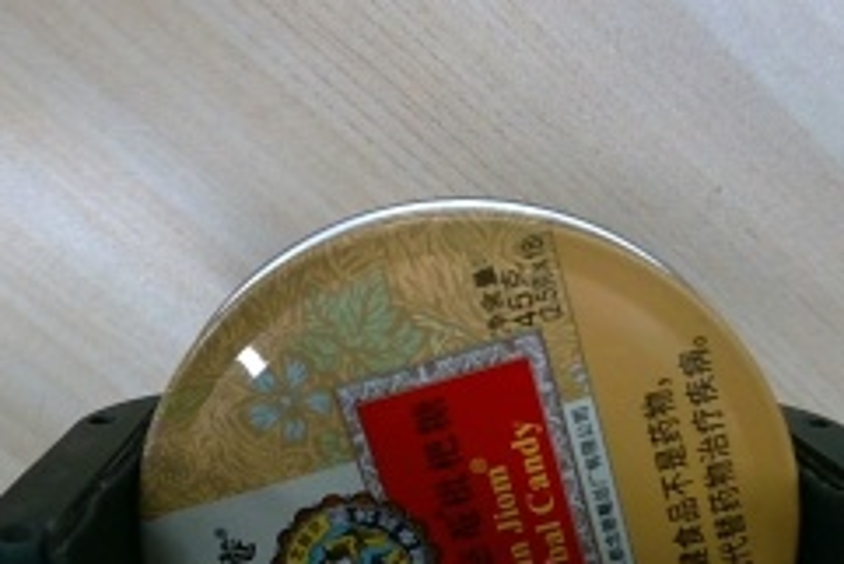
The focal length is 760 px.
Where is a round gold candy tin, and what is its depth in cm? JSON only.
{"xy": [467, 481], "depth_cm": 7.0}
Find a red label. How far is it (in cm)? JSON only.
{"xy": [457, 432], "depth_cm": 6.9}
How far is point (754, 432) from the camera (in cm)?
6.9
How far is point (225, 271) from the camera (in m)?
0.142
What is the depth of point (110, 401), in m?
0.150
